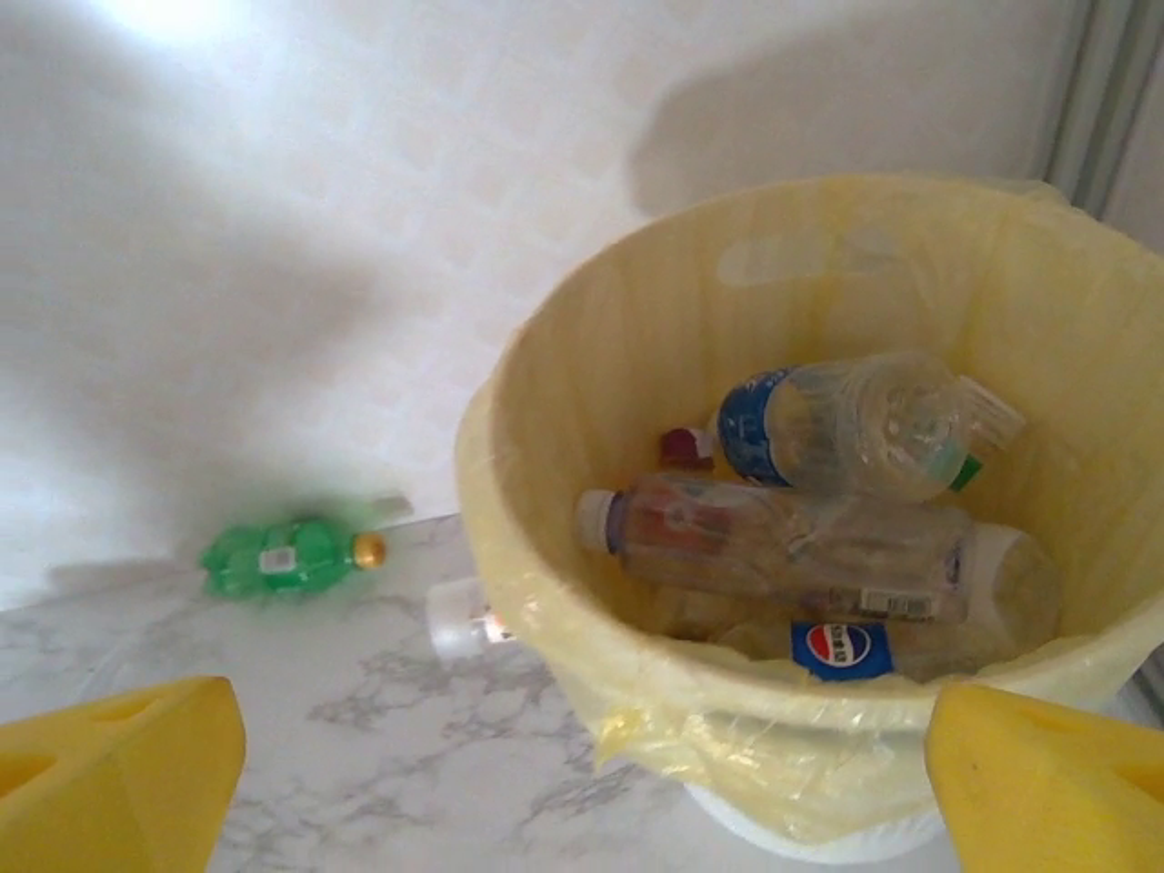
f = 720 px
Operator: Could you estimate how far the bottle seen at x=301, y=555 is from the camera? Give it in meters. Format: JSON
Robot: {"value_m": 0.591}
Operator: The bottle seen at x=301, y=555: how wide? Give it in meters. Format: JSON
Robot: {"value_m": 0.057}
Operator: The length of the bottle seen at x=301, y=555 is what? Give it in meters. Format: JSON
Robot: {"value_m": 0.162}
